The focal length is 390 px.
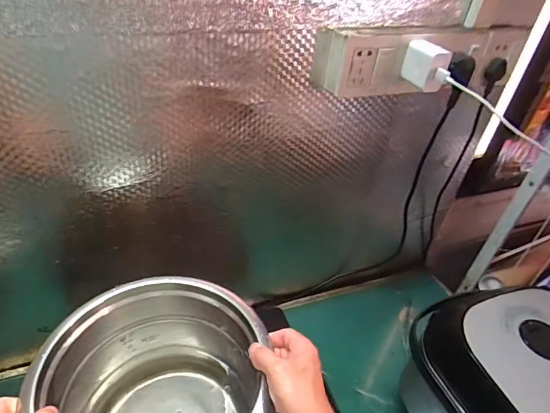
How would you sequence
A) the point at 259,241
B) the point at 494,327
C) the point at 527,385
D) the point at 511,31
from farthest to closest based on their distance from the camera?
the point at 259,241
the point at 511,31
the point at 494,327
the point at 527,385

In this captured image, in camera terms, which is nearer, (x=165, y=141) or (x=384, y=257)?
(x=165, y=141)

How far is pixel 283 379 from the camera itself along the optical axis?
15.42 inches

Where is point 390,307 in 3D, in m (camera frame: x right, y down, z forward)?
(0.287, 0.250, 0.984)

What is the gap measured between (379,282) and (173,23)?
0.813 meters

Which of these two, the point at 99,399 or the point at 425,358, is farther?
the point at 425,358

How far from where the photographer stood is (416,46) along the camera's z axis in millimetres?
570

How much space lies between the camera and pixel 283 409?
1.257 ft

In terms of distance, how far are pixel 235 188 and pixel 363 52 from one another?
0.294 m

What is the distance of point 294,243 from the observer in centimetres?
89.2

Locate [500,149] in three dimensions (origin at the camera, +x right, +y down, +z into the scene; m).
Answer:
(0.534, -0.134, 0.950)

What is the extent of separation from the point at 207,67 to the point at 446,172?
0.596 meters

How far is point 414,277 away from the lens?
1067 millimetres

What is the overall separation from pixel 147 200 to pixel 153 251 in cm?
26.9

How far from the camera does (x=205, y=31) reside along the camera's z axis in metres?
0.503

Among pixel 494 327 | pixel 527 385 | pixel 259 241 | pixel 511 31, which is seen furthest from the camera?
pixel 259 241

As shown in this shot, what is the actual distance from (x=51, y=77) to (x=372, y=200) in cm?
61.7

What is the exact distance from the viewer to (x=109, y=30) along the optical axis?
459 millimetres

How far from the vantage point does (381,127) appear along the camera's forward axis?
2.384 feet

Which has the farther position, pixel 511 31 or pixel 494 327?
pixel 511 31

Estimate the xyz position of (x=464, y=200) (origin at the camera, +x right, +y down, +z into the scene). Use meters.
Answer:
(0.514, -0.017, 1.083)

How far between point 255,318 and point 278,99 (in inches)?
12.66

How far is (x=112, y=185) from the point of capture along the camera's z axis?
577 millimetres
